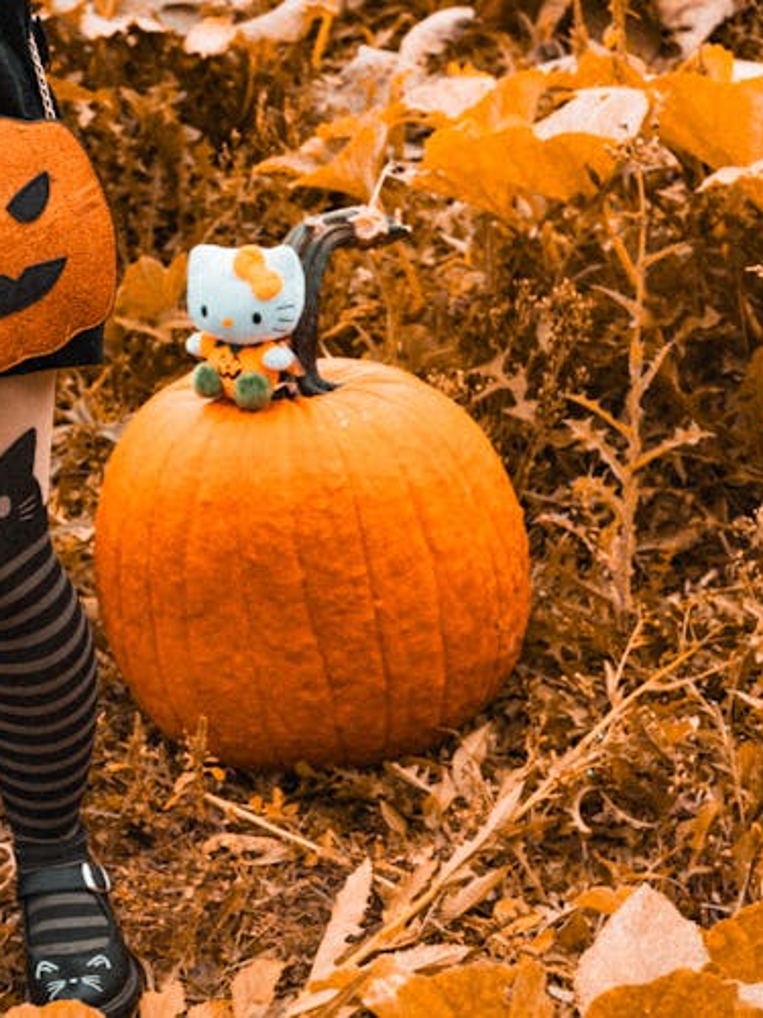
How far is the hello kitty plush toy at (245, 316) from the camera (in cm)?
206.6
